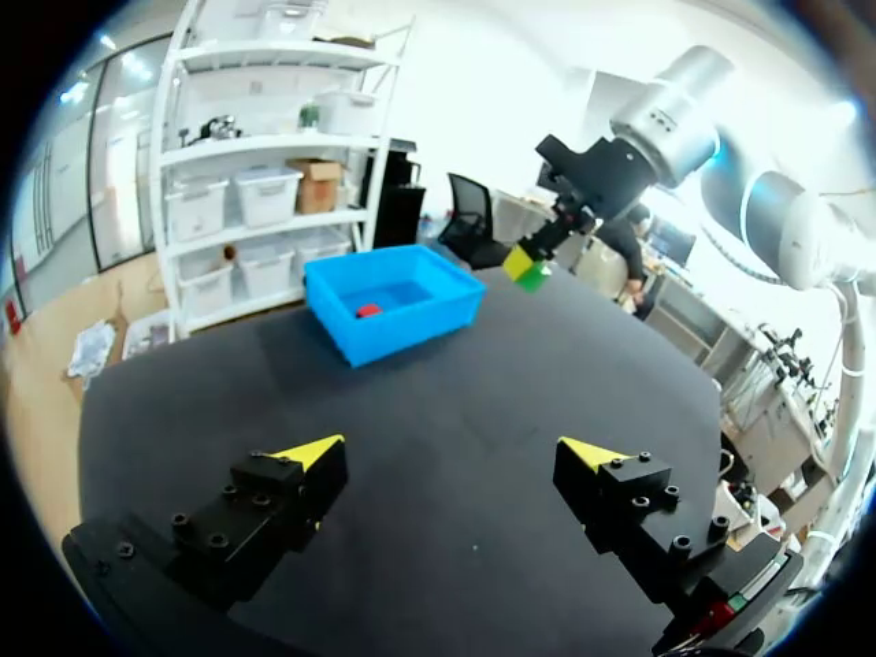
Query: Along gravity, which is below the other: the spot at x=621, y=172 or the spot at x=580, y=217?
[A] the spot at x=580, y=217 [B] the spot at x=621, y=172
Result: A
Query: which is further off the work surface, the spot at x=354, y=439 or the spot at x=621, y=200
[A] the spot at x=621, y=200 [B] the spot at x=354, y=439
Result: A
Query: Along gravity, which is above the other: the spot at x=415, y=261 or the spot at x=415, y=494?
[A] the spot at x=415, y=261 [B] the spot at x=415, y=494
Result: A
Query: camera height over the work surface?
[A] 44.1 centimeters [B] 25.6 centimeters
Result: B
